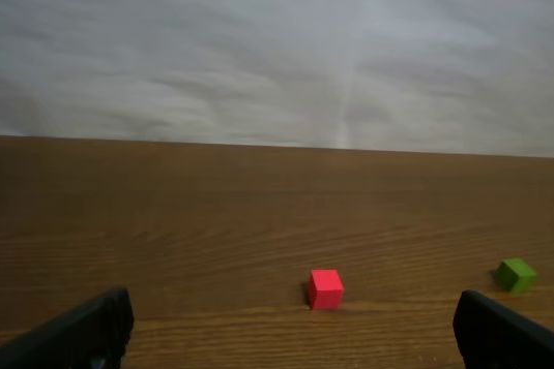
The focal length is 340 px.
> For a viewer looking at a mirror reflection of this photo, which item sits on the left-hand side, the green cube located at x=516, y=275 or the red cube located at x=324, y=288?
The green cube
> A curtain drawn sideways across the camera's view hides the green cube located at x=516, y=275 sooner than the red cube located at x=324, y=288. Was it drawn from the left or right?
Right
